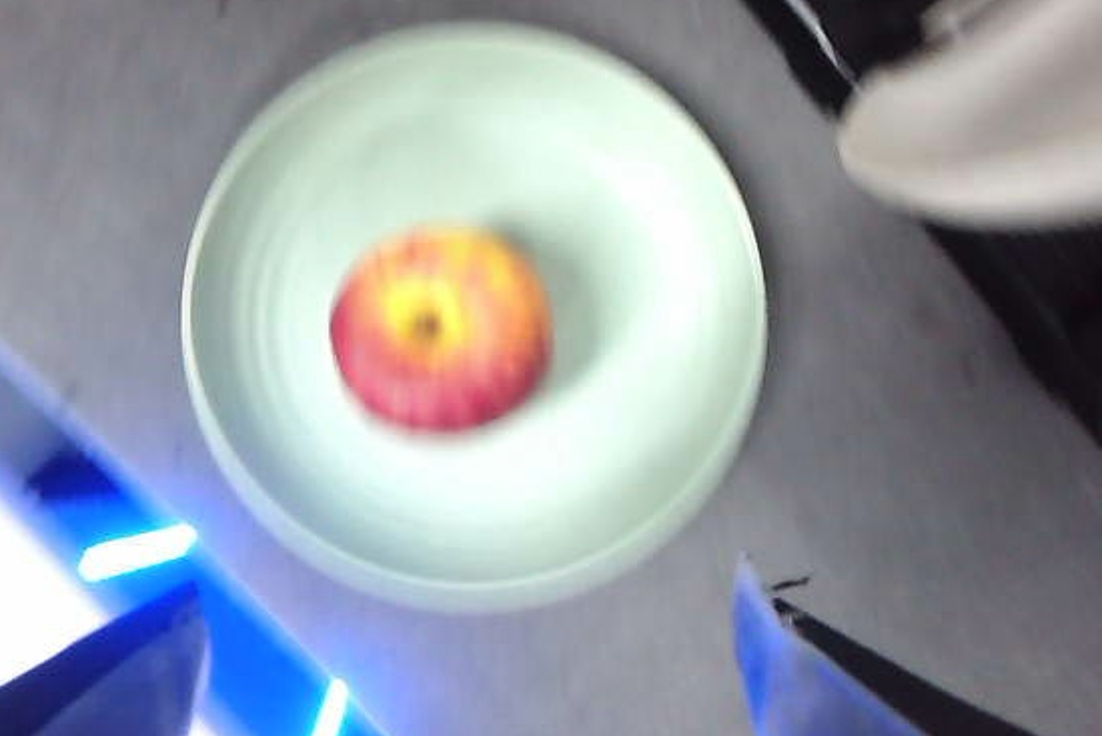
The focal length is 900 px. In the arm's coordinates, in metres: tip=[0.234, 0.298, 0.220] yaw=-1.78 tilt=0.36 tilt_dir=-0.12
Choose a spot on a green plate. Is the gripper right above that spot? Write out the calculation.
Green plate: at (521, 133)
Where the gripper would land: (490, 498)
Error right in the image ≈ 0.009 m
Error up in the image ≈ 0.131 m
Image right, in the arm's axes = (cos(yaw), sin(yaw)) = (cos(-1.78), sin(-1.78)) = (-0.208, -0.978)
Image up, in the arm's axes = (-sin(yaw), cos(yaw)) = (0.978, -0.208)
Move = error right × image right + error up × image up = 0.009 × (-0.208, -0.978) + 0.131 × (0.978, -0.208) = (0.126, -0.036) m
New position = tip + move = (0.234, 0.298) + (0.126, -0.036) = (0.360, 0.262) m
Length of the move = √(0.126² + (-0.036)²) = 0.131 m
Lined up (within 0.02 m)? 0.131 ≥ 0.02, so no
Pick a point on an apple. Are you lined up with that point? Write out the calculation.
Apple: at (441, 315)
Where the gripper would land: (490, 498)
Error right in the image ≈ -0.015 m
Error up in the image ≈ 0.059 m
Image right, in the arm's axes = (cos(yaw), sin(yaw)) = (cos(-1.78), sin(-1.78)) = (-0.208, -0.978)
Image up, in the arm's axes = (-sin(yaw), cos(yaw)) = (0.978, -0.208)
Move = error right × image right + error up × image up = -0.015 × (-0.208, -0.978) + 0.059 × (0.978, -0.208) = (0.061, 0.002) m
New position = tip + move = (0.234, 0.298) + (0.061, 0.002) = (0.295, 0.300) m
Length of the move = √(0.061² + 0.002²) = 0.061 m
Lined up (within 0.02 m)? 0.061 ≥ 0.02, so no
